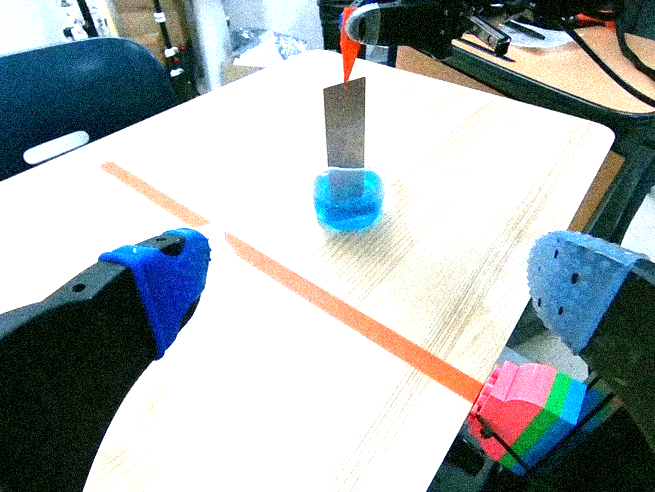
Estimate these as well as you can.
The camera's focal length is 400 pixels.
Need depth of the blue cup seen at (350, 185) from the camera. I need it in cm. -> 39.3 centimetres.
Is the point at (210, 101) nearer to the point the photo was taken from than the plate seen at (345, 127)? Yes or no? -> No.
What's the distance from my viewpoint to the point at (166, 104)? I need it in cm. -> 77.1 centimetres.
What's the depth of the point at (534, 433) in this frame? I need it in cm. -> 25.9 centimetres.
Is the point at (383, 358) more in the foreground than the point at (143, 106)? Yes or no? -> Yes.
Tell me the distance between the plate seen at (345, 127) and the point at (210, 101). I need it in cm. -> 38.4 centimetres.
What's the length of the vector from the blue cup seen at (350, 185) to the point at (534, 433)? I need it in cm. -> 25.4 centimetres.
